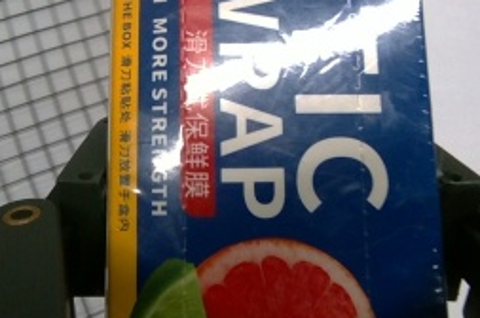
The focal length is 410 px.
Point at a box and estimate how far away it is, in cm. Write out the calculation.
Pixel: (276, 228)
Edges: (110, 134), (431, 134)
Span in pixels = 431 - 110 = 321 px
True span ≈ 5.3 cm
Depth = focal length × true span / span in pixels = 410 × 5.3 / 321 = 6.8 cm
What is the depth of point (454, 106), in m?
0.266
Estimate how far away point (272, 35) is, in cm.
6.9
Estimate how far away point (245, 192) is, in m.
0.066
